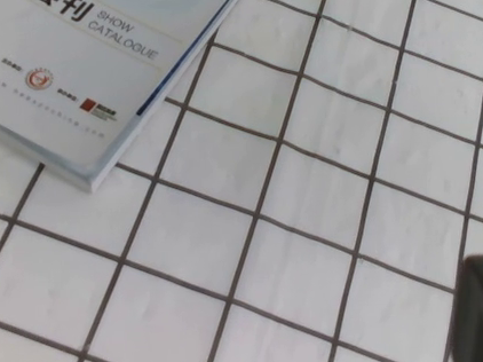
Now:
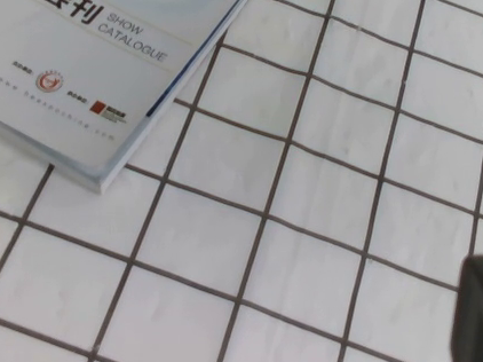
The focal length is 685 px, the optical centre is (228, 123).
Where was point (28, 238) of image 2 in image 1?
[18, 237]
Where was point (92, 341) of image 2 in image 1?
[82, 341]
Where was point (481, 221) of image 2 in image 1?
[471, 221]
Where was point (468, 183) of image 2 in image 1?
[459, 184]
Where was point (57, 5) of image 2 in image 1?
[47, 2]
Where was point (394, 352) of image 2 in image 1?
[385, 351]
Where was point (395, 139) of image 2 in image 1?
[386, 139]
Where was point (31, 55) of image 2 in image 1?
[21, 52]
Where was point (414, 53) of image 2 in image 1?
[405, 53]
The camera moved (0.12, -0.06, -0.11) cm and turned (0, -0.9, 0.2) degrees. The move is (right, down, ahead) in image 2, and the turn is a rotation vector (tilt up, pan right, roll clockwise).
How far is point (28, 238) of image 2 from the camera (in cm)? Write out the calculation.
Same point in image 1: (18, 237)
Lens distortion: small
Without the rotation = (18, 237) rotated by (0, 0.9, -0.2) degrees = (30, 237)
Parallax in x = 30 - 28 = 2 px, too small to triangulate
Depth: about 28.3 cm
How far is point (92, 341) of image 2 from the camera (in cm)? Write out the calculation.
Same point in image 1: (82, 341)
Lens distortion: small
Without the rotation = (82, 341) rotated by (0, 0.9, -0.2) degrees = (94, 341)
Parallax in x = 94 - 92 = 2 px, too small to triangulate
Depth: about 27.0 cm
